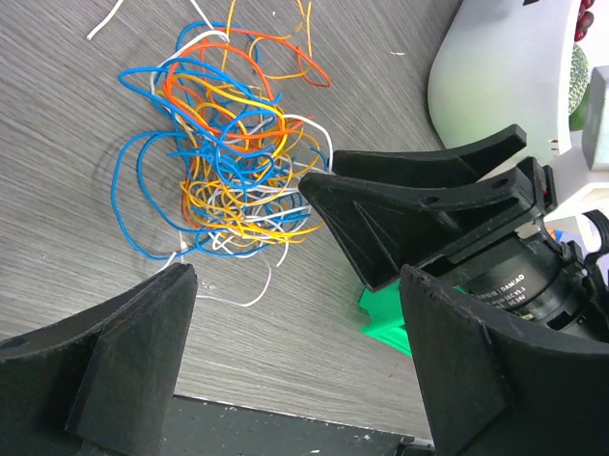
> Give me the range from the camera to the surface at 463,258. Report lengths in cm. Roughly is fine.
19
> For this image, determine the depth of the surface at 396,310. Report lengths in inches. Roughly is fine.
14
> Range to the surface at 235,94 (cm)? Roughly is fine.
27
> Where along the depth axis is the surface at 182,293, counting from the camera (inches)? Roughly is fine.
5
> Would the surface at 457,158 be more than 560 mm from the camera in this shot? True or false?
false
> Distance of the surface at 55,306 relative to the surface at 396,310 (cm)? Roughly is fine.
28
